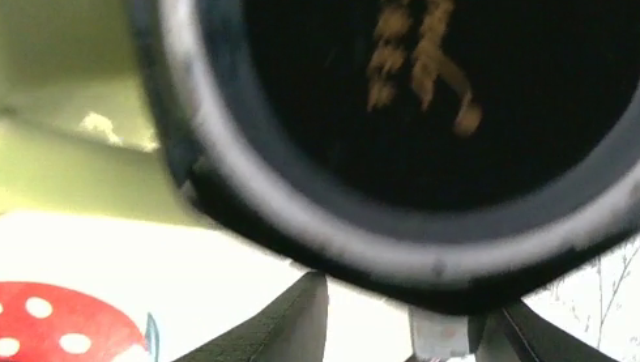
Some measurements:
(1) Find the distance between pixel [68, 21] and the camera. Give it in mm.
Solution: 103 millimetres.
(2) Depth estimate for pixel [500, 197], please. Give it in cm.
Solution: 5.8 centimetres.
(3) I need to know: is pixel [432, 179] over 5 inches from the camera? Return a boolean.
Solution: False
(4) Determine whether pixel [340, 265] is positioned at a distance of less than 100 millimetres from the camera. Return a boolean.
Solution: True
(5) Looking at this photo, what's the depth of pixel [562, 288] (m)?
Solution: 0.170 metres.
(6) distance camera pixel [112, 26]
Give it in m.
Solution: 0.114 metres.
